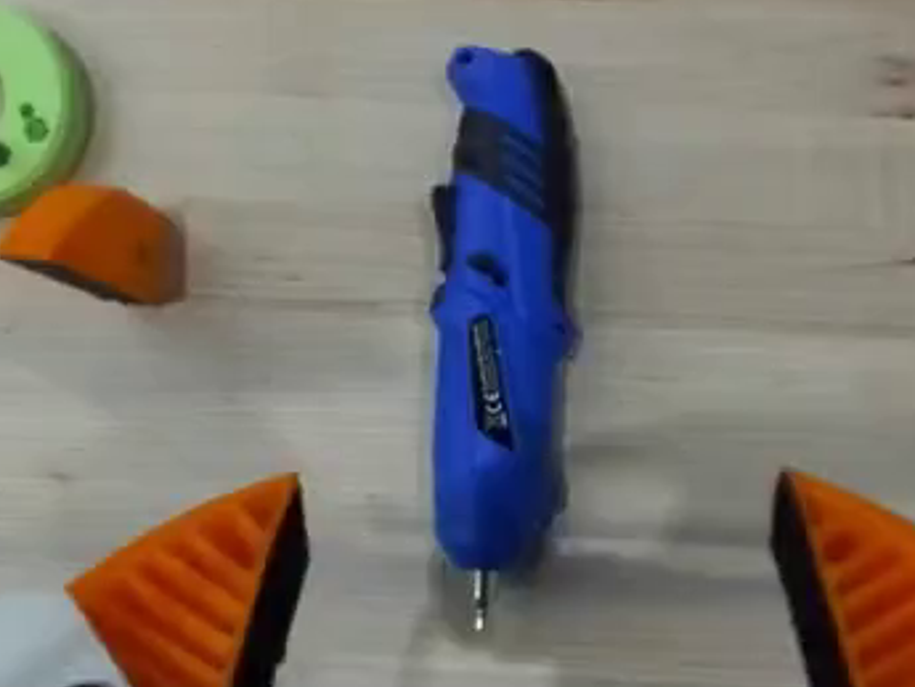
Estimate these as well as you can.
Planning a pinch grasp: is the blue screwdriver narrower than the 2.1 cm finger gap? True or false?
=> False.
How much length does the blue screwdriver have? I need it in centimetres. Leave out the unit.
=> 19.7
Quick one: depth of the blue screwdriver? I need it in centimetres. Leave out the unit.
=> 36.8
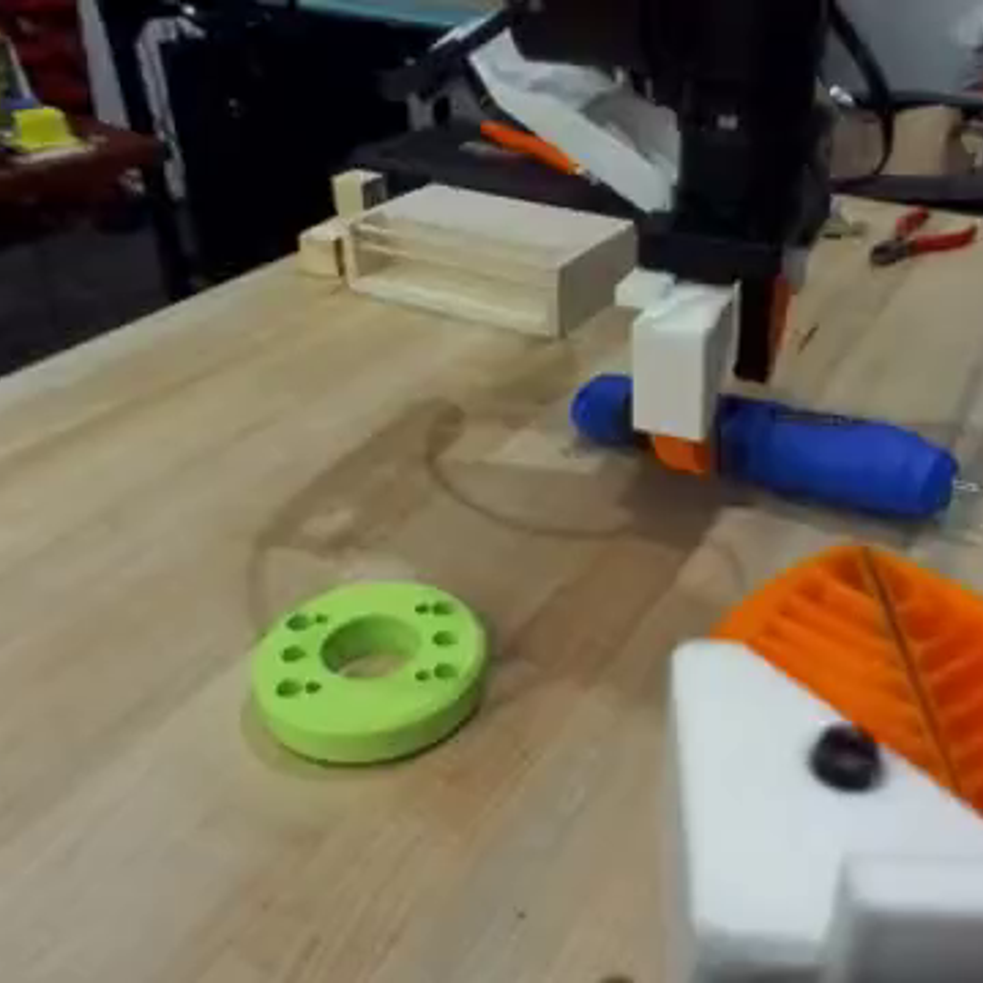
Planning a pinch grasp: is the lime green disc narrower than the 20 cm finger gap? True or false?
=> True.
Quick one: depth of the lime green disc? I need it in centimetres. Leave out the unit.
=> 40.6
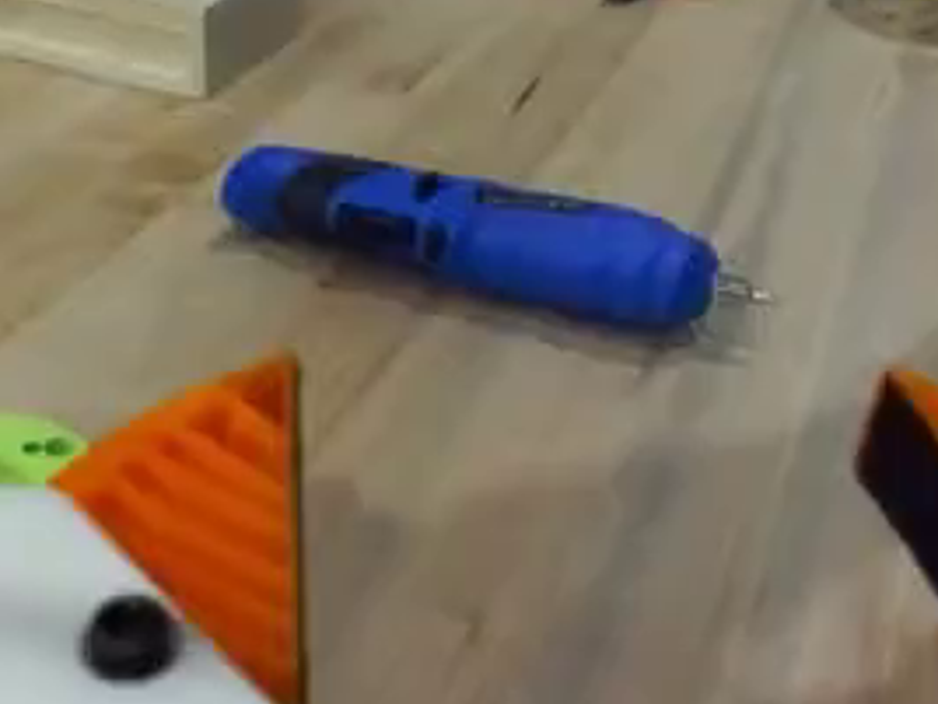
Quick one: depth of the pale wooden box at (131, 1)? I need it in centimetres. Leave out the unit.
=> 68.7
